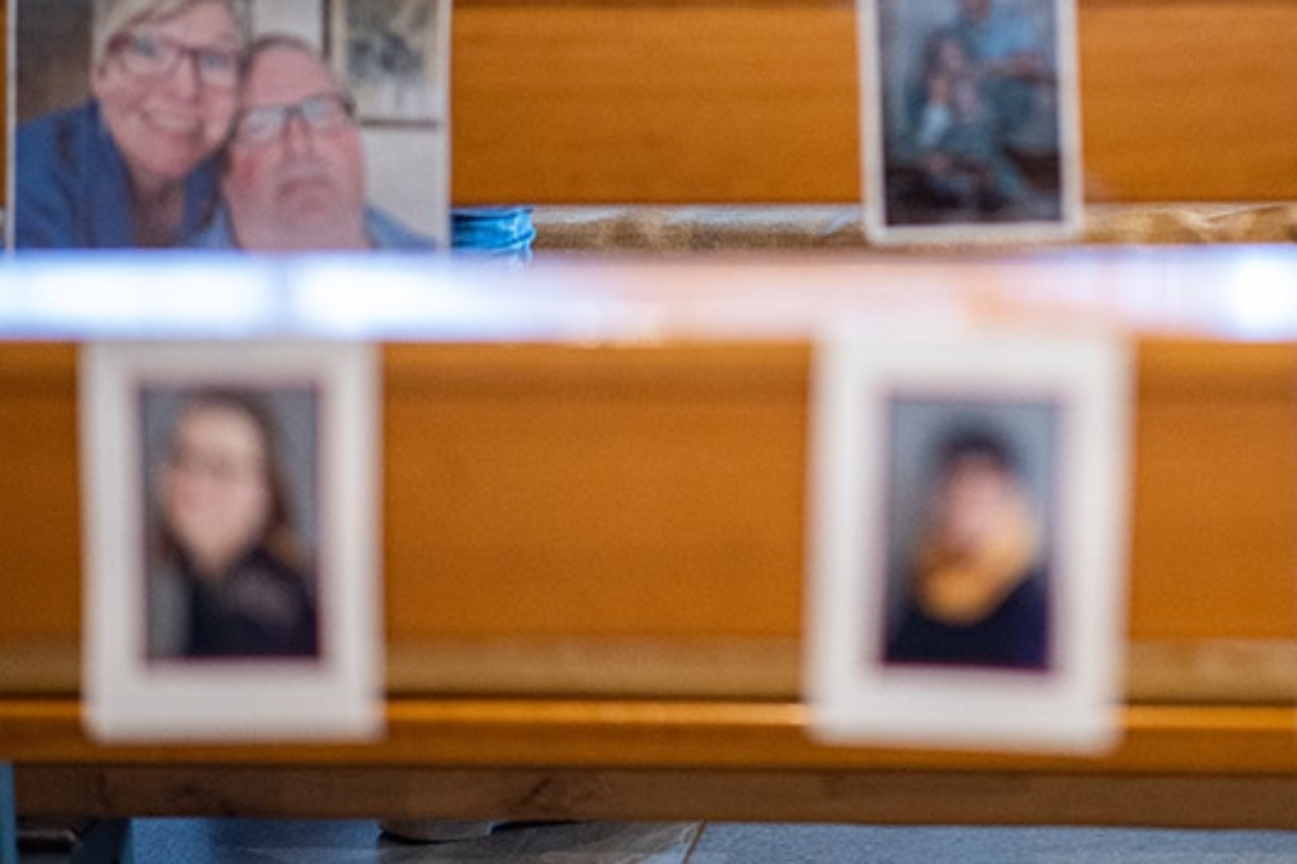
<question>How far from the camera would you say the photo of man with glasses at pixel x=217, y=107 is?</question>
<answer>2.164 m</answer>
